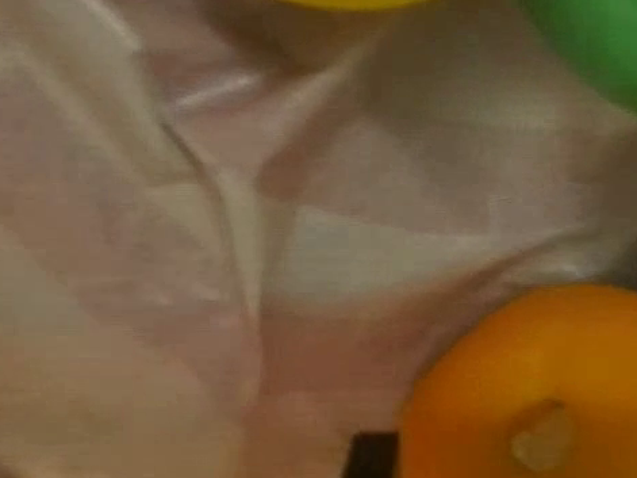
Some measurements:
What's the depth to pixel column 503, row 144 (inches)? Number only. 7.3
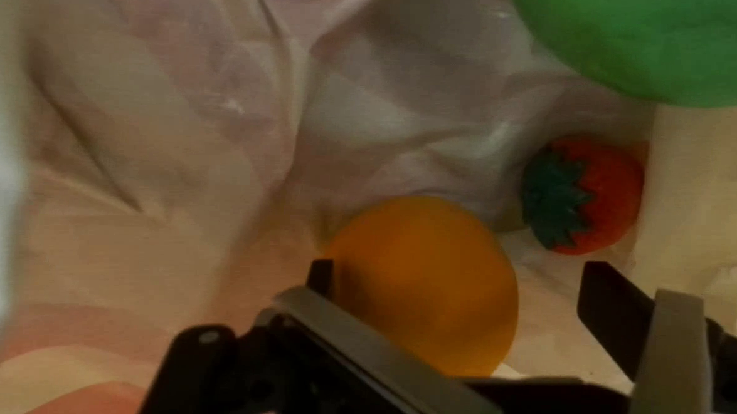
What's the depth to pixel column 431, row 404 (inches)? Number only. 3.0
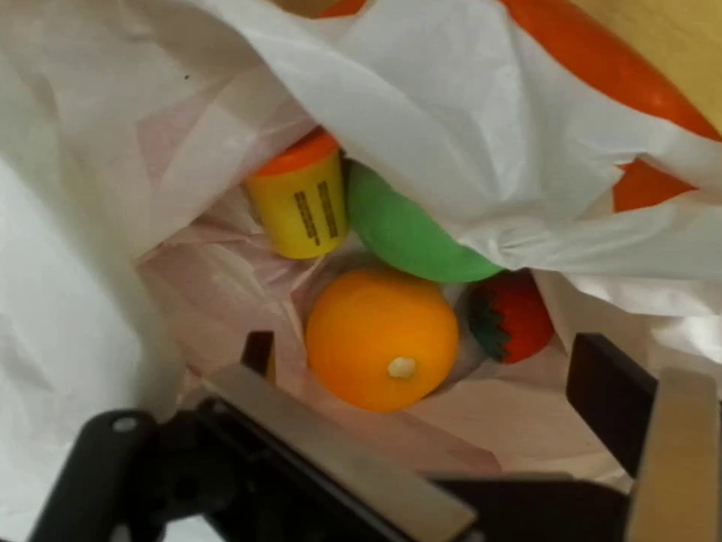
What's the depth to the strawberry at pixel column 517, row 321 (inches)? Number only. 11.3
